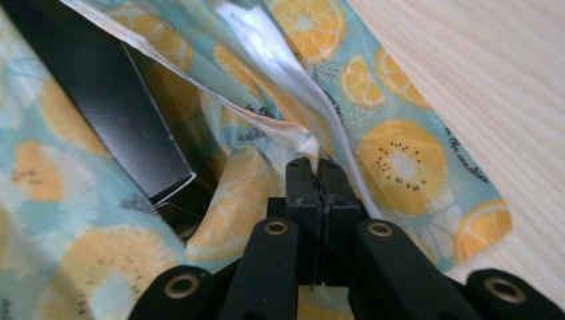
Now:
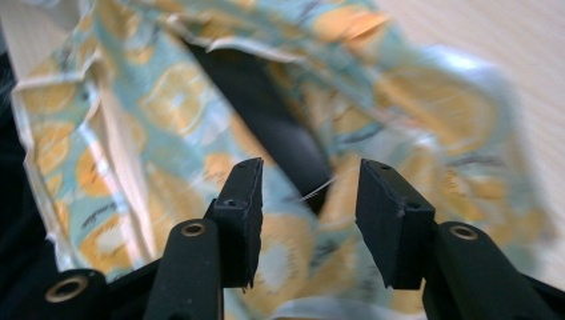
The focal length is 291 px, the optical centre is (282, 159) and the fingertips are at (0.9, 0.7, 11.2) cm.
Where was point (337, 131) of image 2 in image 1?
[228, 122]
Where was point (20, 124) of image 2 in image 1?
out of view
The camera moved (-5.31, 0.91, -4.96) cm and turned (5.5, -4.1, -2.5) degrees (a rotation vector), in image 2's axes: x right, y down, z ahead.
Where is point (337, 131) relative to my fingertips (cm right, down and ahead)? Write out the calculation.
In image 1: (228, 122)
Lens distortion: small
Corrected for the turn = (228, 122) rotated by (-5.5, 4.1, 2.5) degrees = (251, 149)
Parallax in x = 251 - 337 = -86 px
Pixels from centre = 251 - 282 = -31 px
Depth = (focal length * move right - pixels from centre * move ahead) / parallax = (291 * (-5.31) - (-31) * (-4.96)) / (-86) = (-1545.21 - 153.76) / (-86) = -1698.97 / (-86) = 19.8 cm
Right of the camera = (x - centre x) * depth / focal length = (337 - 282) * 19.8 / 291 = 3.7 cm
Down from the camera = (y - centre y) * depth / focal length = (131 - 159) * 19.8 / 291 = -1.9 cm
Offset = (right, down, depth) - fingertips = (3.7, -1.9, 19.8) - (0.9, 0.7, 11.2) = (2.8, -2.6, 8.6) cm
Between the fingers? no
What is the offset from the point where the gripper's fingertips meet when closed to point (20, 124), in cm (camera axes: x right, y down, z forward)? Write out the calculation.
In image 1: out of view, so can't triangulate
Depth ~ 23.3 cm
Right of the camera ~ -21.2 cm
Down from the camera ~ -2.9 cm
Offset = (right, down, depth) - fingertips = (-21.2, -2.9, 23.3) - (0.9, 0.7, 11.2) = (-22.1, -3.6, 12.1) cm
Between the fingers? no
